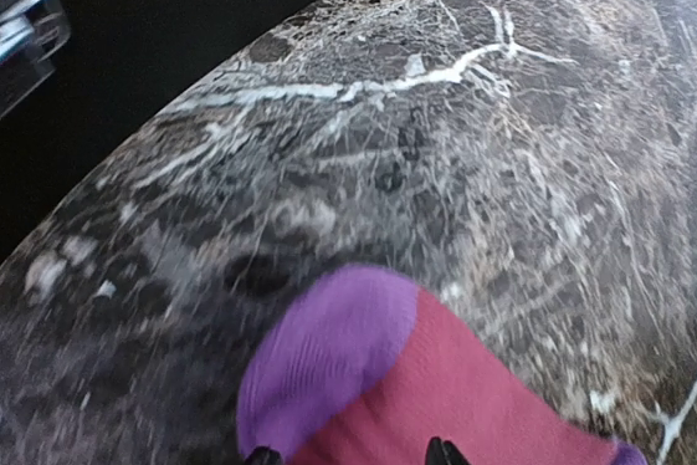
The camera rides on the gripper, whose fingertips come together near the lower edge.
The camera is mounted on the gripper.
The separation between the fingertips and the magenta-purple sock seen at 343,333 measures 4.3cm.
